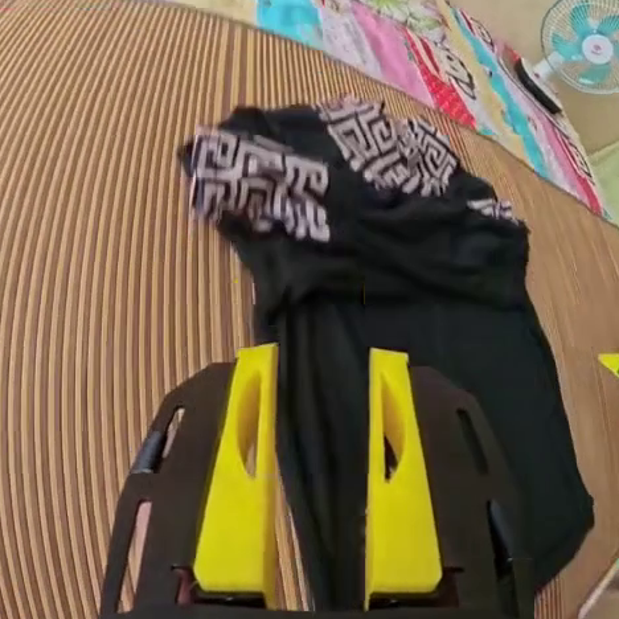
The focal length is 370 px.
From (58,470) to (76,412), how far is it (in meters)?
0.036

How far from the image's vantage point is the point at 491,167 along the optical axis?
57.2 cm

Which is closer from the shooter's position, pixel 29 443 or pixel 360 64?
pixel 29 443

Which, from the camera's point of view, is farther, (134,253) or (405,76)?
(405,76)

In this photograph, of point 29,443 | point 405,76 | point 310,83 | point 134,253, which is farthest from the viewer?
point 405,76

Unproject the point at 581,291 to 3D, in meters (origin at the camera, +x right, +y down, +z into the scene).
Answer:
(0.526, -0.049, 0.608)

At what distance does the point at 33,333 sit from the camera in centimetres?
19.2

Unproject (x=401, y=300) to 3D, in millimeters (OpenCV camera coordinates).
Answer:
(83, -9, 331)

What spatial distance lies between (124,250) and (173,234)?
0.038 metres

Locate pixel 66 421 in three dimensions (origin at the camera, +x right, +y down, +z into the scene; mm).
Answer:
(-143, 61, 184)

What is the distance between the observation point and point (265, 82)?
36.8 centimetres

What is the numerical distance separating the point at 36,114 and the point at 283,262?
0.805ft

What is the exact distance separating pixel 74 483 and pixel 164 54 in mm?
387

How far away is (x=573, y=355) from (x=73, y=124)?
70.2cm

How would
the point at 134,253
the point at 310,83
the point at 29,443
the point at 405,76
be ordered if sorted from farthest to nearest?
the point at 405,76
the point at 310,83
the point at 134,253
the point at 29,443

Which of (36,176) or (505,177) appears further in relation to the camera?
(505,177)

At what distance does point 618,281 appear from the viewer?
779 mm

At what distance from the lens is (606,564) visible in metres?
0.408

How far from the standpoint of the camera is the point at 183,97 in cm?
31.0

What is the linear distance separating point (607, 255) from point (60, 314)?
3.697 ft

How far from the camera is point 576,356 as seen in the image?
50.9 centimetres

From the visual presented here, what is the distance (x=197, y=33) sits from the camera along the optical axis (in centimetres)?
35.1

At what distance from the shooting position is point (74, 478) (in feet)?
0.572
